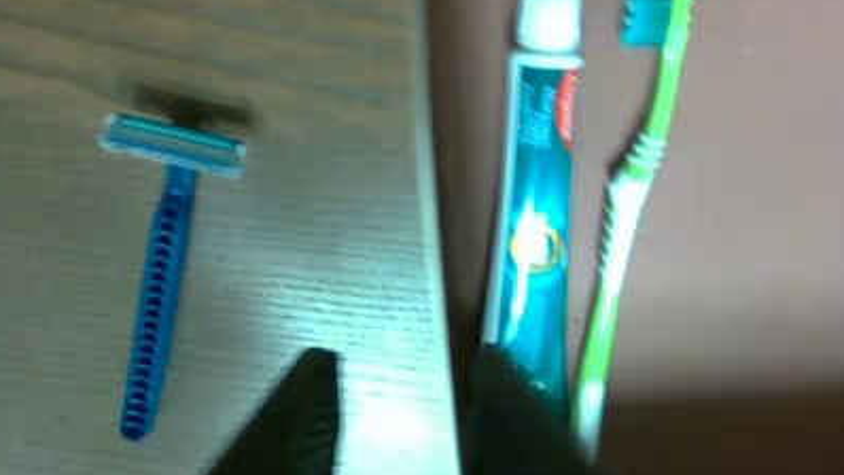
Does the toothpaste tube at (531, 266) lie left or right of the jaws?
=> Confirmed: right.
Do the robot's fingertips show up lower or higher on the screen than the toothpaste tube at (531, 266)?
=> In the image, the robot's fingertips appear lower than the toothpaste tube at (531, 266).
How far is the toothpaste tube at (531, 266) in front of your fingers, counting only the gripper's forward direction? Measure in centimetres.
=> Approx. 9.8 centimetres.
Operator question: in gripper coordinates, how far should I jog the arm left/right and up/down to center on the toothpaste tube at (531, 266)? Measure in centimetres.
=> Shift 4.4 centimetres to the right and 5.4 centimetres down.
